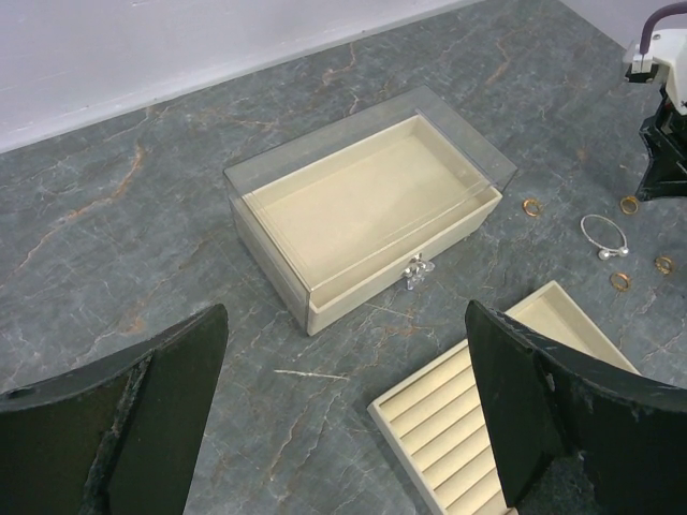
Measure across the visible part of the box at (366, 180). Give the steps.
Physical span ≈ 17.3 cm
Edges: (339, 121), (415, 283)
Span in pixels = √((415 − 339)² + (283 − 121)²) = 179 px
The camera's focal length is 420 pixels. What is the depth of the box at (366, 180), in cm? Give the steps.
Depth = focal length × physical span ÷ span in pixels = 420 × 17.3 ÷ 179 = 40.6 cm
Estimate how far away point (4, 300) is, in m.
0.38
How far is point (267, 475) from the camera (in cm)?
33.8
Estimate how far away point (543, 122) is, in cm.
58.5
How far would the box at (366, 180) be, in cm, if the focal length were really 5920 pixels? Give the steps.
Depth = focal length × physical span ÷ span in pixels = 5920 × 17.3 ÷ 179 = 572.2 cm
